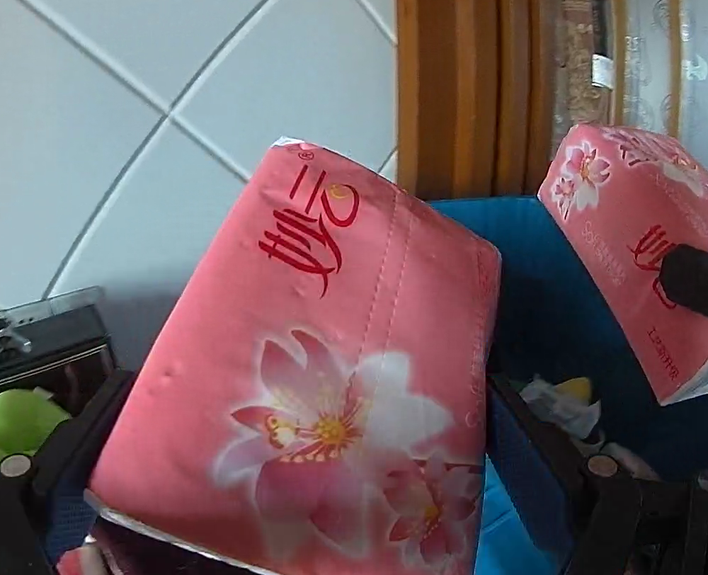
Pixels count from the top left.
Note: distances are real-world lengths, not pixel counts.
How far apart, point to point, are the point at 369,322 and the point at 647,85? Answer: Straight-line distance, the point at 369,322 to the point at 647,85: 1535 millimeters.
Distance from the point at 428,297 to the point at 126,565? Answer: Going straight from the point at 126,565 to the point at 428,297 covers 356 millimeters.
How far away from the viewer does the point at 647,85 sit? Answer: Along the camera's viewing axis, the point at 647,85 is 1084 millimeters out.
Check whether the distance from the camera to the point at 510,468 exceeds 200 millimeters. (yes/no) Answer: No.
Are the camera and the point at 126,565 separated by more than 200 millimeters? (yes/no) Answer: Yes.
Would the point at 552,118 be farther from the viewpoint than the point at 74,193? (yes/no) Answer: Yes.
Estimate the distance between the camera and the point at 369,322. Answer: From the lens, the point at 369,322 is about 104 millimeters away.
